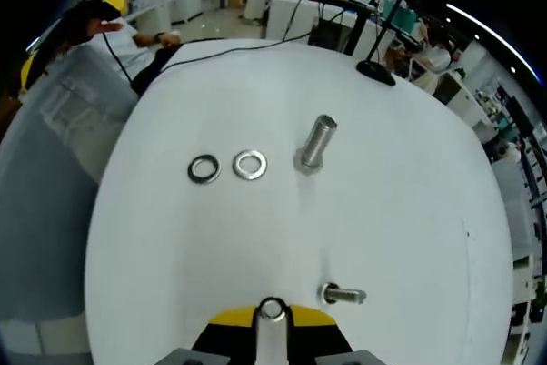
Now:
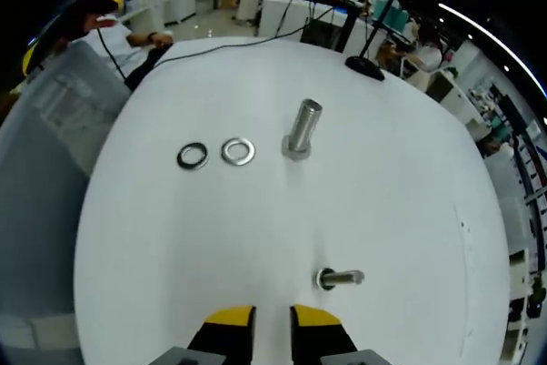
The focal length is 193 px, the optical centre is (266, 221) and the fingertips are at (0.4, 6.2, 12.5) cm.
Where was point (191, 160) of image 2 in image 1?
[202, 173]
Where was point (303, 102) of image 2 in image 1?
[319, 118]
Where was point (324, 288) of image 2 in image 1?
[327, 302]
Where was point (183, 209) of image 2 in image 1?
[195, 224]
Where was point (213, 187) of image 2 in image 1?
[223, 201]
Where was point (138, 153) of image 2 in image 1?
[147, 164]
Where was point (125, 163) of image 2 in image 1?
[134, 174]
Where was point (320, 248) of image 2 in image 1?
[326, 264]
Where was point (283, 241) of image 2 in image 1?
[291, 257]
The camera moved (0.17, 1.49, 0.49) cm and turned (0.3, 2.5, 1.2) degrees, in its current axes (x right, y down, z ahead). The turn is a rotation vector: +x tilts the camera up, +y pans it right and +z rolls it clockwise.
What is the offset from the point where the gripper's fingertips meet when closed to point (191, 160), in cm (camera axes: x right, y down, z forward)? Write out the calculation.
Match in image 1: (202, 173)
Lens distortion: too large to triangulate
Depth by eye ≈ 18.0 cm
Right of the camera ≈ -7.7 cm
Down from the camera ≈ -6.2 cm
Offset = (right, down, depth) - fingertips = (-7.7, -6.2, 18.0) - (0.4, 6.2, 12.5) = (-8.1, -12.4, 5.5) cm
Between the fingers? no
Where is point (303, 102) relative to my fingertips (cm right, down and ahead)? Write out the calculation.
Match in image 1: (319, 118)
Lens distortion: too large to triangulate
Depth by eye ≈ 13.8 cm
Right of the camera ≈ 3.1 cm
Down from the camera ≈ -10.0 cm
Offset = (right, down, depth) - fingertips = (3.1, -10.0, 13.8) - (0.4, 6.2, 12.5) = (2.7, -16.2, 1.3) cm
Between the fingers? no
